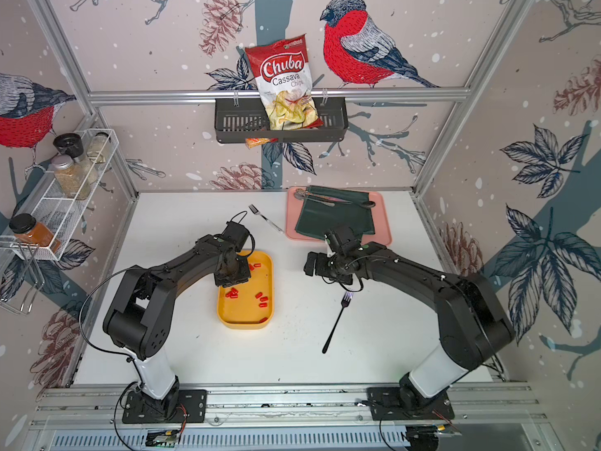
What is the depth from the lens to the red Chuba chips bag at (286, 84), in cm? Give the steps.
True size ≈ 24.9 cm
Edges: (275, 40), (296, 129)
Apparent size = √((296 - 275)² + (129 - 40)²) = 91 px
Focal length ≈ 300 px
Distance from the camera = focal length · true size / apparent size = 300 · 24.9 / 91 = 82.1 cm
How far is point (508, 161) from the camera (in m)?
0.814
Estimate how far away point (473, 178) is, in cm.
95.3
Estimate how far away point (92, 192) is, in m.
0.808
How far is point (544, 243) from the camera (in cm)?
72.3
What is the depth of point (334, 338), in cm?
85.7
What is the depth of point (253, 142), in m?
0.913
